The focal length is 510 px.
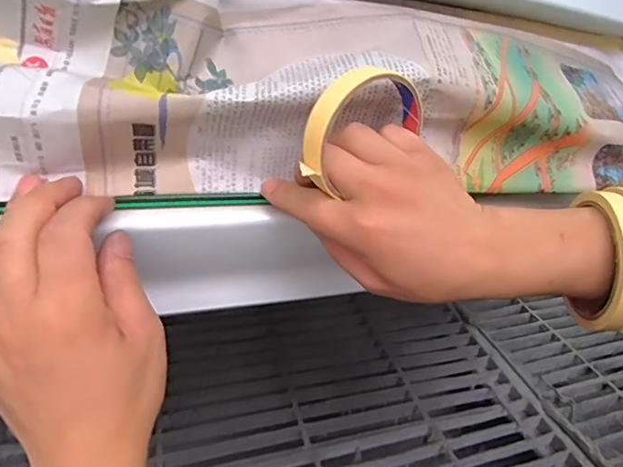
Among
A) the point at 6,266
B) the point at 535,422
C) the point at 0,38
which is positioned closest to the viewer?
the point at 6,266

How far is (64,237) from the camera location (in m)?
0.280

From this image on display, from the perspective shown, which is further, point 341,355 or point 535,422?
point 341,355

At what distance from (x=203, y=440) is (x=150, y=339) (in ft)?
2.141

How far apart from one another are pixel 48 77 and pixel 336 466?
74.1cm

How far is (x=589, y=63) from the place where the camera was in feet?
1.391

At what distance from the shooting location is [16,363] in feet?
0.900

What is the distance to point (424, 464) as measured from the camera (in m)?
0.861

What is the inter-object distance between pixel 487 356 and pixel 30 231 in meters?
0.988

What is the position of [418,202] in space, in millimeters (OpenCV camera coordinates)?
(65, -19, 299)

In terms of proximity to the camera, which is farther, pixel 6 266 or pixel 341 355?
pixel 341 355

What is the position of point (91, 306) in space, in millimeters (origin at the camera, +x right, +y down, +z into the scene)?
(-107, 35, 280)

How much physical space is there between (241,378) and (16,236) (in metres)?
0.783

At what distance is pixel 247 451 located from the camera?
0.872m

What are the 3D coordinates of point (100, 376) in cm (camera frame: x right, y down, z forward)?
(-10.1, 6.8, 27.8)

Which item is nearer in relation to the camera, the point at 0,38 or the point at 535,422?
the point at 0,38

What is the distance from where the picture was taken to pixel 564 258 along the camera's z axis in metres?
0.303

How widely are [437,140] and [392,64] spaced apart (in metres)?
0.071

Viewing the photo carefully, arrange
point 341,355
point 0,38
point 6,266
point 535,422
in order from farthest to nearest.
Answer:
point 341,355
point 535,422
point 0,38
point 6,266

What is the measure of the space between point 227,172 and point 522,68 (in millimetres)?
238

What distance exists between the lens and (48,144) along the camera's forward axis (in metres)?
0.302

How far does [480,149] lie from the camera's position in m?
0.372

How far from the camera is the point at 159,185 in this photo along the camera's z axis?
0.334 m
